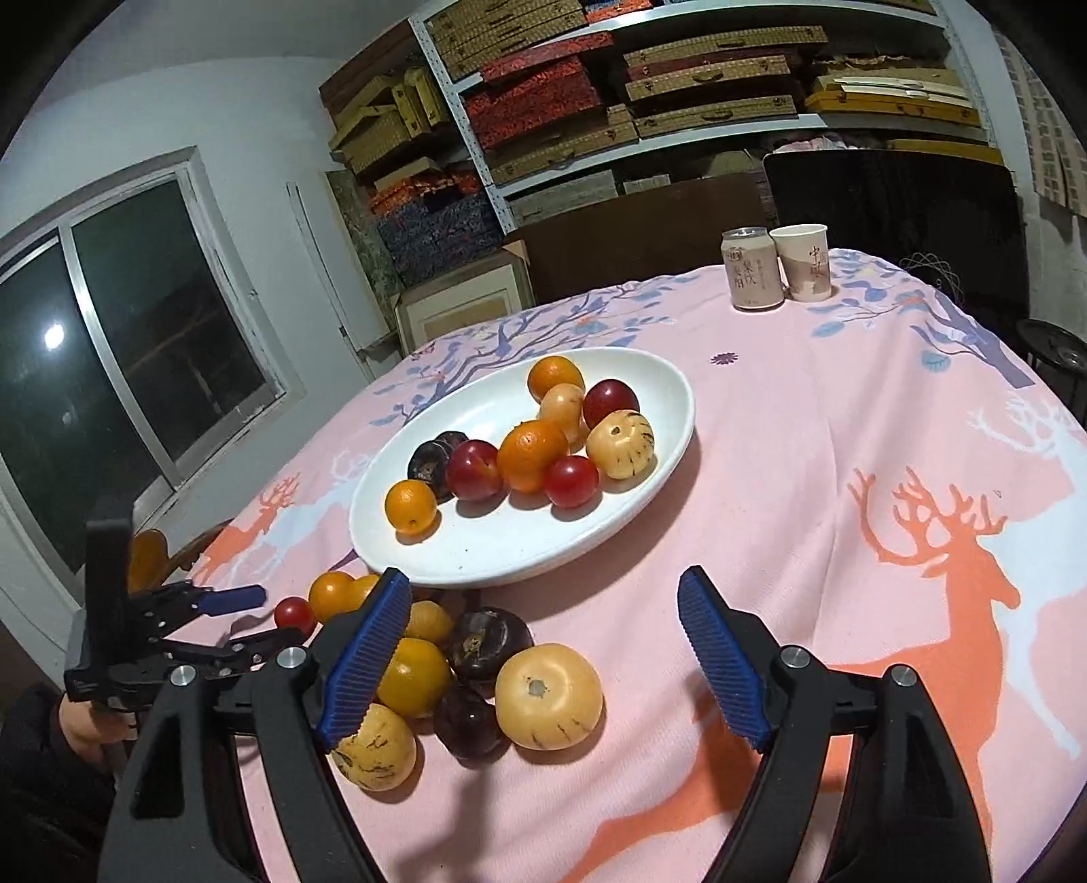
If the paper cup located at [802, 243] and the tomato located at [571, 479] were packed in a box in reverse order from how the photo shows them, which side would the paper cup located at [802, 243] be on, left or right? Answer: left
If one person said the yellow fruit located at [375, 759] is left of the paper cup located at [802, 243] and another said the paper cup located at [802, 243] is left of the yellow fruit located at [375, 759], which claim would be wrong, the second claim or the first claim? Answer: the second claim
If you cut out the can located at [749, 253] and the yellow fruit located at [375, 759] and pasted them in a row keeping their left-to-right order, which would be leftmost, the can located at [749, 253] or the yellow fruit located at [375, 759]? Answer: the yellow fruit
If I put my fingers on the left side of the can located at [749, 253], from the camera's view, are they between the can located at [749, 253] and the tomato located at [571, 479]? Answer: yes
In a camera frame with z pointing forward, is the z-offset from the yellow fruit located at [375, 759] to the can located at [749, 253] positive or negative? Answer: positive
